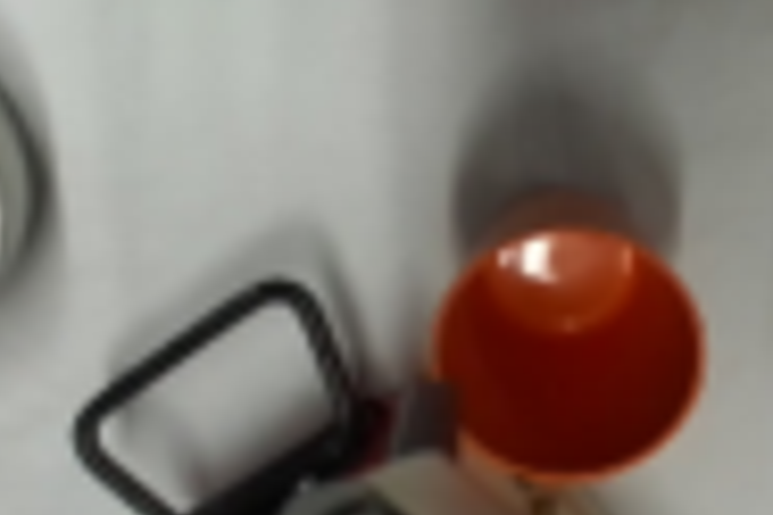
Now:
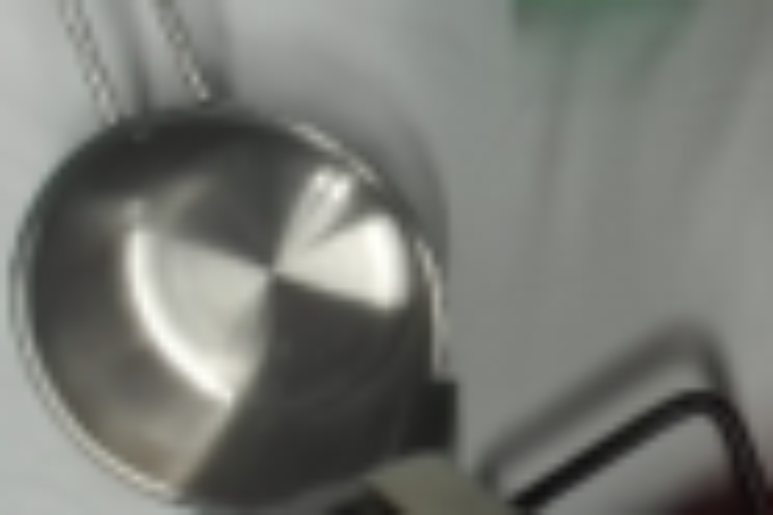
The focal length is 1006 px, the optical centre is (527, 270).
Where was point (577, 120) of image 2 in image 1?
[165, 9]
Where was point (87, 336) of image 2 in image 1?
out of view
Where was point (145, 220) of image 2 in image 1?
out of view
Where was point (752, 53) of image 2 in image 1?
out of view
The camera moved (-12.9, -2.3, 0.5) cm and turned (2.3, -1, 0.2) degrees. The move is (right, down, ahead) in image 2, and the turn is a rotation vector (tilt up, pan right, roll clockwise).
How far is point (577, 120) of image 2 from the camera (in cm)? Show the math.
In image 1: (165, 9)
Lens distortion: small
With the camera's turn undone = (165, 9) rotated by (-2.3, 1, -0.2) degrees = (187, 54)
Disparity in x = 187 - 577 = -390 px
Pixels from centre = 187 - 527 = -340 px
Depth = (focal length * move right - pixels from centre * move ahead) / disparity = (1006 * (-12.9) - (-340) * 0.5) / (-390) = (-12977.4 - (-170)) / (-390) = -12807.4 / (-390) = 32.8 cm
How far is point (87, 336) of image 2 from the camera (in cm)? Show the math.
In image 1: out of view, so can't triangulate
Estimated depth ~ 32.7 cm
